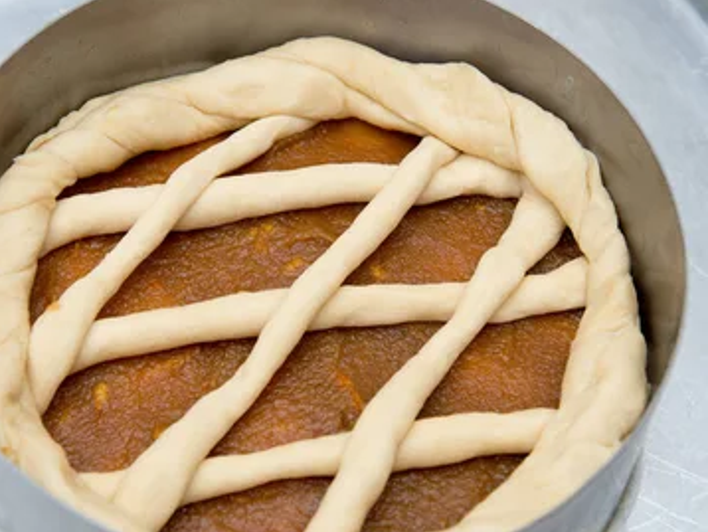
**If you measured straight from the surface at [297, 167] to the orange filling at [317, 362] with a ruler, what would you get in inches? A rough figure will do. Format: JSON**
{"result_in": 3}

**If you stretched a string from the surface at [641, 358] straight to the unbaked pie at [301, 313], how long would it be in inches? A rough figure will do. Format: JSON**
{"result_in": 4}

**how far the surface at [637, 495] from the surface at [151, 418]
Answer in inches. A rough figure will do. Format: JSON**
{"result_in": 6}

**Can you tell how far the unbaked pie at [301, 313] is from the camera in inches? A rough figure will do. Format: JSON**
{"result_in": 23}

